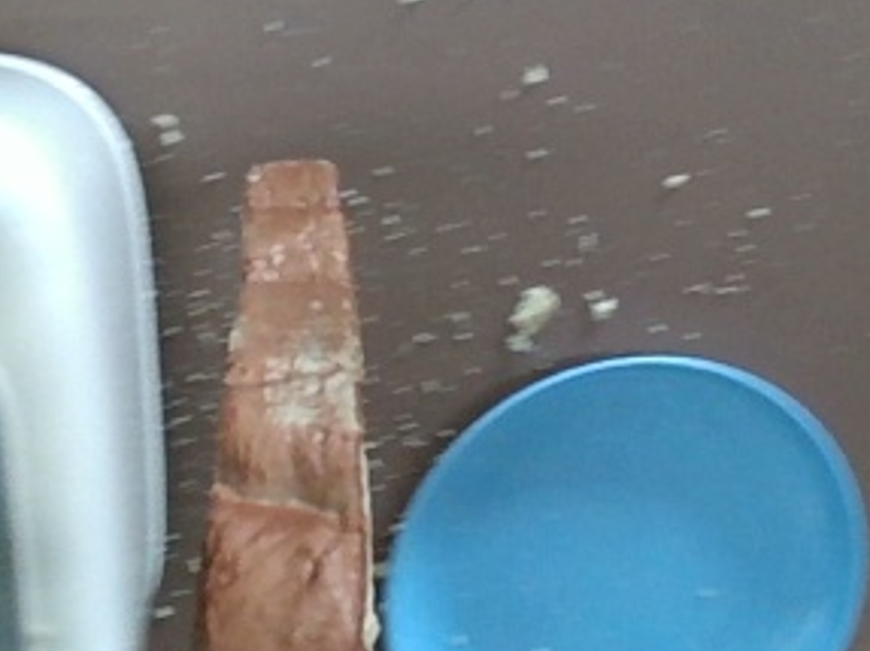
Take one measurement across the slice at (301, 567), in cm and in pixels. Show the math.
True size ~ 1.8 cm
Edge pixels: (204, 567), (368, 567)
Apparent size = 368 - 204 = 164 px
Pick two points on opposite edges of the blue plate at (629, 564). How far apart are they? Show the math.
True size ~ 19.5 cm
Edge pixels: (389, 582), (865, 582)
Apparent size = 865 - 389 = 476 px
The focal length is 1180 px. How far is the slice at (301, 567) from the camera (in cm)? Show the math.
Depth = focal length * true size / apparent size = 1180 * 1.8 / 164 = 13.0 cm
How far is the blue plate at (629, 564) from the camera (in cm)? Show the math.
Depth = focal length * true size / apparent size = 1180 * 19.5 / 476 = 48.3 cm
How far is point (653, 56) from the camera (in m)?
0.443
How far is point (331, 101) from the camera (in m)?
0.430
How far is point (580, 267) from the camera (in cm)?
45.7
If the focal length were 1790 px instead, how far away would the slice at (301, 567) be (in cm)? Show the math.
Depth = focal length * true size / apparent size = 1790 * 1.8 / 164 = 19.6 cm
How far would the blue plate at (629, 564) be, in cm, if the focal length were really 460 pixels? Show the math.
Depth = focal length * true size / apparent size = 460 * 19.5 / 476 = 18.8 cm
